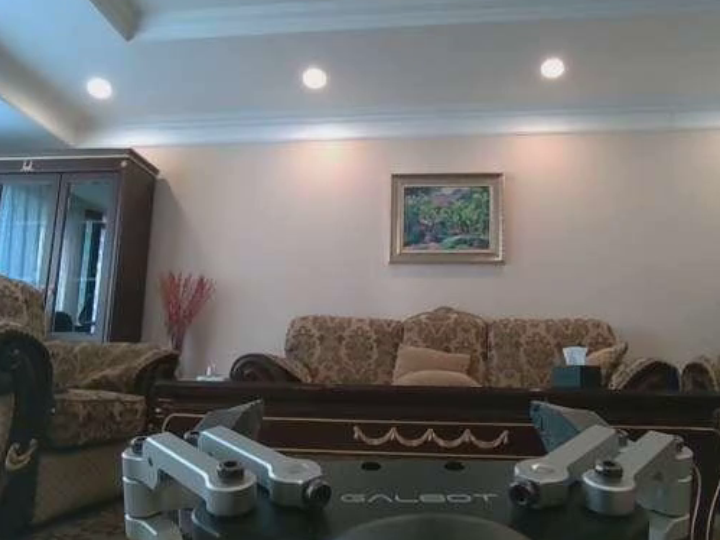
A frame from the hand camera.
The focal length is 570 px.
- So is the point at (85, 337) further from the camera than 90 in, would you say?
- yes
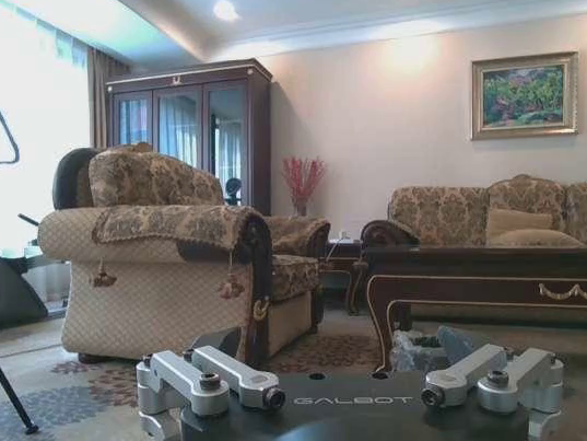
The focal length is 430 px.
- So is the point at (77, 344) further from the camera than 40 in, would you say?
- yes
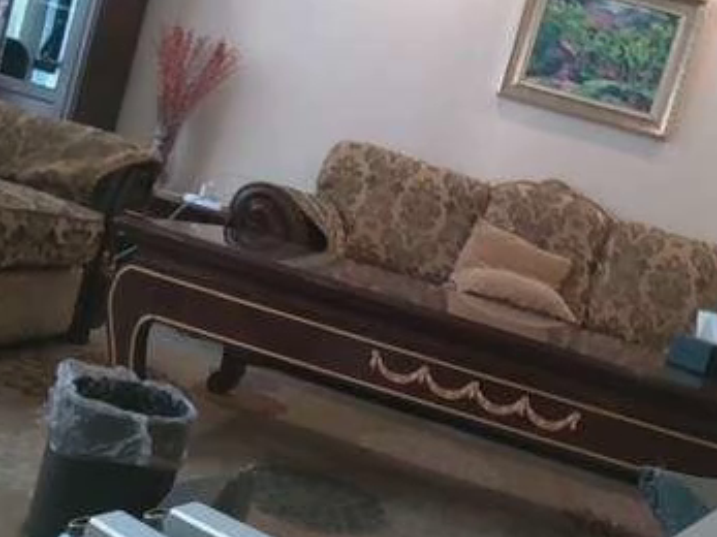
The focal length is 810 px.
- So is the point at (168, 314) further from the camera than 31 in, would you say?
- yes
